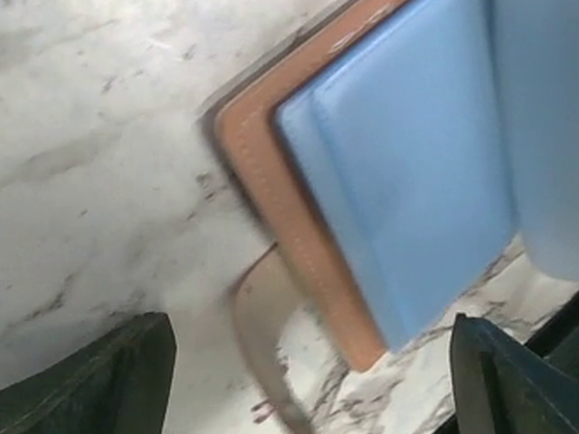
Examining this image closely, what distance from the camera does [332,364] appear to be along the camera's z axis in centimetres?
20.2

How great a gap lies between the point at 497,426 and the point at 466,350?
0.098 feet

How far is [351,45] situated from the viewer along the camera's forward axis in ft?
0.493

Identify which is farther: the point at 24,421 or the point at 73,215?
the point at 73,215

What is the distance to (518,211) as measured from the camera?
206mm

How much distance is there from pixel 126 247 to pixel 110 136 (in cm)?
2.5

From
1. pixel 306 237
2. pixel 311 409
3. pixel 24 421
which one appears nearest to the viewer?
pixel 24 421

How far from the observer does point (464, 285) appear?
206 mm

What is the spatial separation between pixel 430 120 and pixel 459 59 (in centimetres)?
1.7

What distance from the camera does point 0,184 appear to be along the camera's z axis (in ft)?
0.399

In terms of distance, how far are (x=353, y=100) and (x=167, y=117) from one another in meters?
0.041

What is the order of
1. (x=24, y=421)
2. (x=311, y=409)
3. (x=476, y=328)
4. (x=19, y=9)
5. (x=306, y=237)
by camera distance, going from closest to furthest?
(x=24, y=421) < (x=19, y=9) < (x=476, y=328) < (x=306, y=237) < (x=311, y=409)

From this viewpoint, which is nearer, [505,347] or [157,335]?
[505,347]

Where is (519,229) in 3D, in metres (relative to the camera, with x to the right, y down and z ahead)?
(0.074, 0.004, 0.212)

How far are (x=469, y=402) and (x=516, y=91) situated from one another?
8.5 centimetres

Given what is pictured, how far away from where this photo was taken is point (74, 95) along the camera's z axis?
0.403ft

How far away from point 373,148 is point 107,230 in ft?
0.206

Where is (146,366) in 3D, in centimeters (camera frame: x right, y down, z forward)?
(-2.7, 2.9, 13.1)

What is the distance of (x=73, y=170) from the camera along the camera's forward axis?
12.8 centimetres

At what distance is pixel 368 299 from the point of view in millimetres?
181

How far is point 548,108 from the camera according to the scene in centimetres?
17.0

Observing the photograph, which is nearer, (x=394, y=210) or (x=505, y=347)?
(x=505, y=347)

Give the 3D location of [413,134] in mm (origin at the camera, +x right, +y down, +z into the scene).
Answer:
(31, -20, 165)
